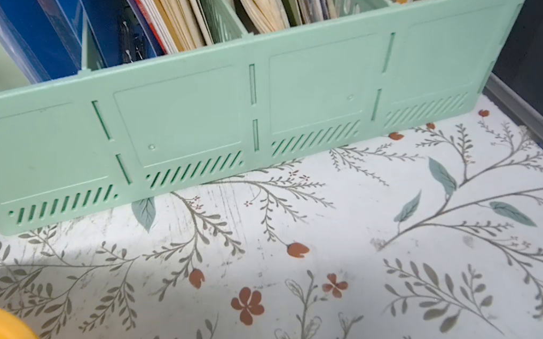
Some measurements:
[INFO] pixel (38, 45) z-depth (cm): 18
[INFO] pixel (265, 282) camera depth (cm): 20
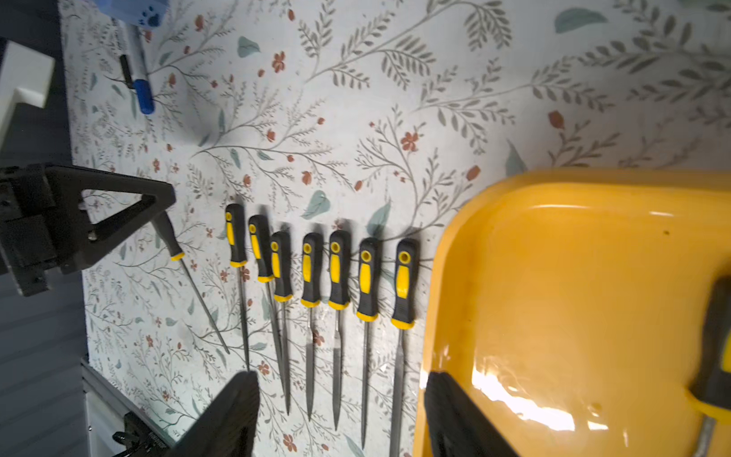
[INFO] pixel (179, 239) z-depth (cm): 37
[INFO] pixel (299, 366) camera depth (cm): 30
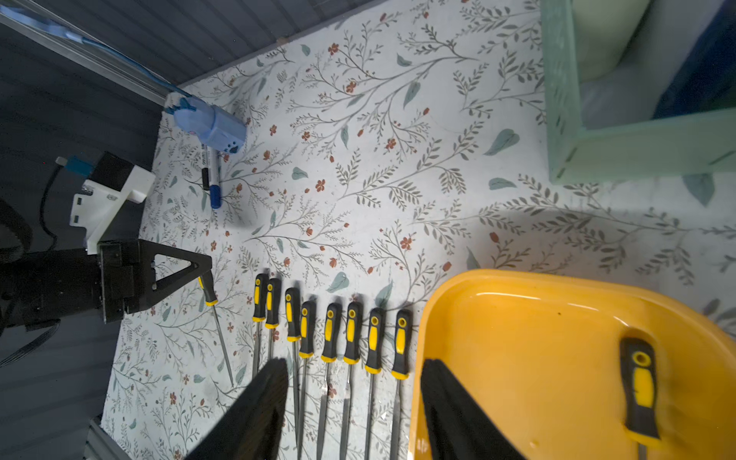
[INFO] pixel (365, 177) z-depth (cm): 33
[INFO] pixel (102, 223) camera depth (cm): 25
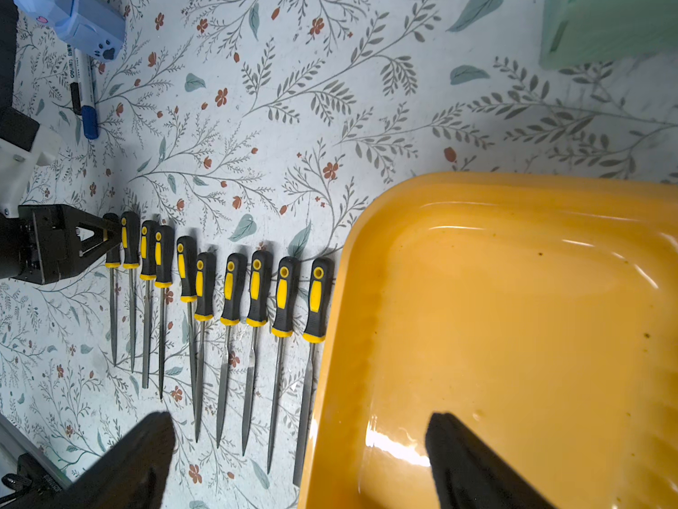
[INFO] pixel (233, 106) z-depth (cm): 29
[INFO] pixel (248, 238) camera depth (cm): 27
